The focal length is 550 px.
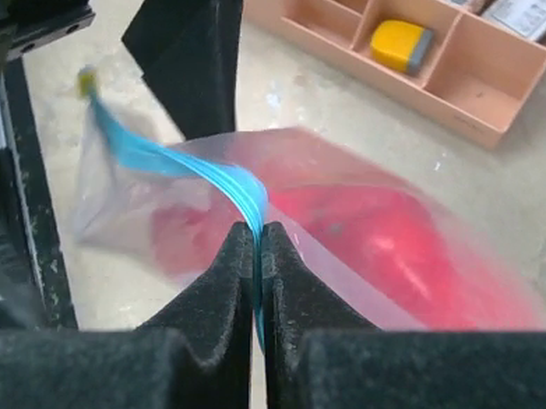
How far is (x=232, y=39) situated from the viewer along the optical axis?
196 millimetres

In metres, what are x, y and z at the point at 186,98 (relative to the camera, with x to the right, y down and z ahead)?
(-0.035, -0.043, 0.218)

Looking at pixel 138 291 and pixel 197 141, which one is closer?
pixel 197 141

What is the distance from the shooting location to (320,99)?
565 millimetres

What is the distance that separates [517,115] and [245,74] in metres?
0.27

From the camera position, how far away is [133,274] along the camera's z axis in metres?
0.54

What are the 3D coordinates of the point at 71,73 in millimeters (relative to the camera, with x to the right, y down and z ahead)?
(-234, -153, 624)

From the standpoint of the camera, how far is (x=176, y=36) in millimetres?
203

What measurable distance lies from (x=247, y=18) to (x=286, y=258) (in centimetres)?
53.7

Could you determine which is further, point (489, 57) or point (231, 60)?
point (489, 57)

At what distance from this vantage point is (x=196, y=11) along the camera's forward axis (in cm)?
18.8

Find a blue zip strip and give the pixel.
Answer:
(172, 162)

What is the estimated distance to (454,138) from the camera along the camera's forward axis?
53.1 centimetres

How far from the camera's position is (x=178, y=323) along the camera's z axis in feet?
0.27

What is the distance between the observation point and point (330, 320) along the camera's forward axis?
8.3 cm

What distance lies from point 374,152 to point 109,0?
1.226 feet

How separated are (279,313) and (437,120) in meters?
0.48

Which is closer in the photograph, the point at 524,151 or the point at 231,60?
the point at 231,60
